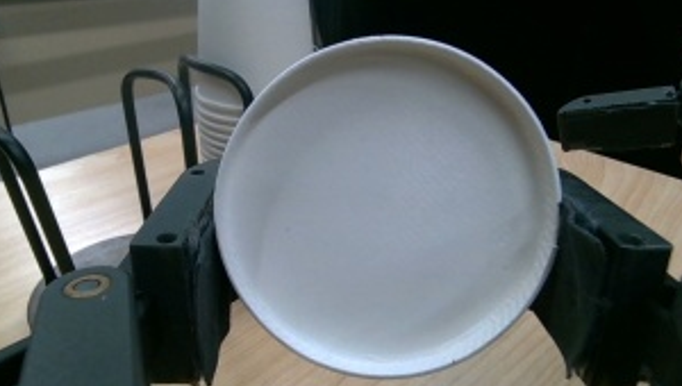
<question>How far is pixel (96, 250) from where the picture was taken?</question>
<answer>Around 31.1 cm</answer>
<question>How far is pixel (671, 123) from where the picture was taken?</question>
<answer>Around 18.7 cm</answer>
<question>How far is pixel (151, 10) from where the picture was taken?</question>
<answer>Around 150.6 cm</answer>
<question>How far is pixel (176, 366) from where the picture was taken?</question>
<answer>Around 7.9 cm</answer>
